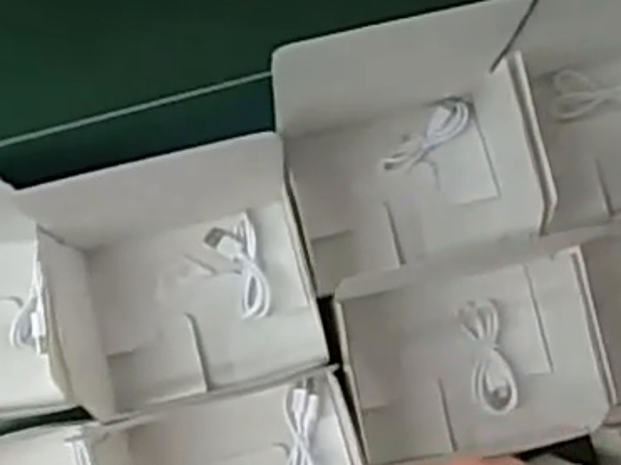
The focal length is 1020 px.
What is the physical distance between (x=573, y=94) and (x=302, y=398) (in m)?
0.28

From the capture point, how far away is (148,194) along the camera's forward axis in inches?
26.96

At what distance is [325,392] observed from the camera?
2.232 ft

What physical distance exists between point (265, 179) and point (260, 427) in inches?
6.59

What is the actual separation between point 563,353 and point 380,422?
0.13 m

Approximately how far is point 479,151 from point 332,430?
0.711 feet

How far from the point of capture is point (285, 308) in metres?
0.69

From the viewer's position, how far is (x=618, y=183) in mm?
696

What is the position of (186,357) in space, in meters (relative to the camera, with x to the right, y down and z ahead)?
(-0.083, 0.083, 0.686)

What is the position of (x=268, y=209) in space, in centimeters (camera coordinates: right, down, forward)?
(-2.9, -1.6, 70.2)

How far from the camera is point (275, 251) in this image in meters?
0.69

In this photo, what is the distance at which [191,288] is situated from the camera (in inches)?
27.12

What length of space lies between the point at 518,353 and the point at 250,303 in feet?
0.61

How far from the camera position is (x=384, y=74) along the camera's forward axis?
717 millimetres

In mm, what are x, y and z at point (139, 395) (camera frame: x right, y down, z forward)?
(-114, 109, 684)

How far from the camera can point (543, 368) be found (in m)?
0.69

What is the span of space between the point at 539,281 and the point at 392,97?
163mm

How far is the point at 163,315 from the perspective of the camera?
68.8cm
